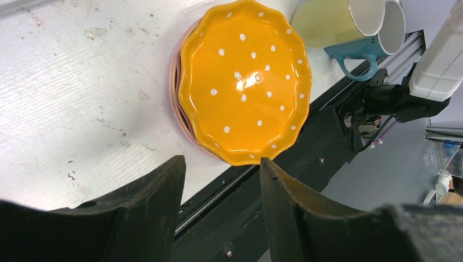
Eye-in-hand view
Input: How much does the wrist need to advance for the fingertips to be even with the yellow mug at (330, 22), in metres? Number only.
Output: 0.233
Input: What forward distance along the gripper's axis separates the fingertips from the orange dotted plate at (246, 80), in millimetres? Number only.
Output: 156
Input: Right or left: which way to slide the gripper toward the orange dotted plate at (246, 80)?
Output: right
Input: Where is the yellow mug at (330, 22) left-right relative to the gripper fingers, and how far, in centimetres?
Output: right: 13.6
